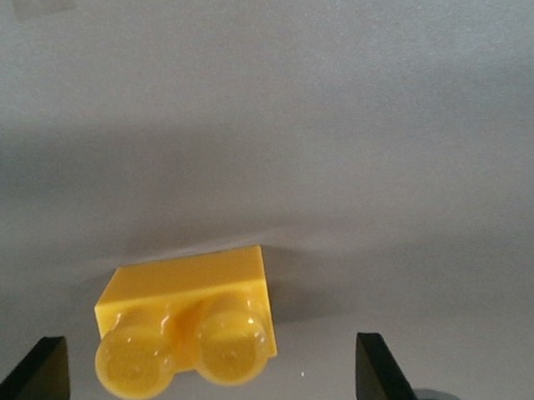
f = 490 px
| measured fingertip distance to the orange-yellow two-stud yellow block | 0.015 m. |
